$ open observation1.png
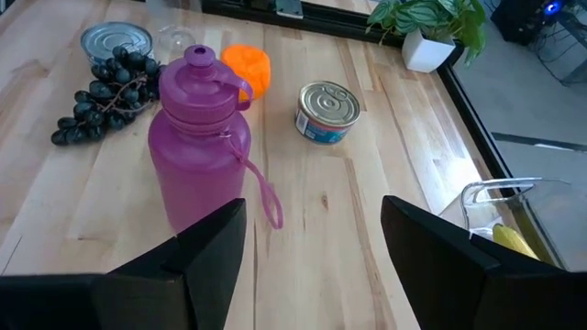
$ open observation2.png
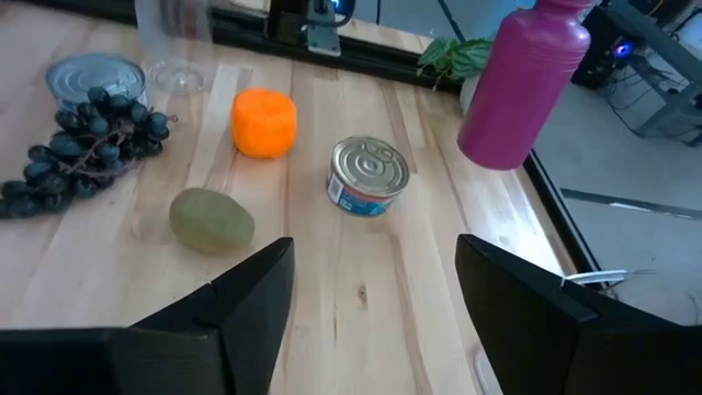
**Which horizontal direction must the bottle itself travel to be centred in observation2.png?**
left

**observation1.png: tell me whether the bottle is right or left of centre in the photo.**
left

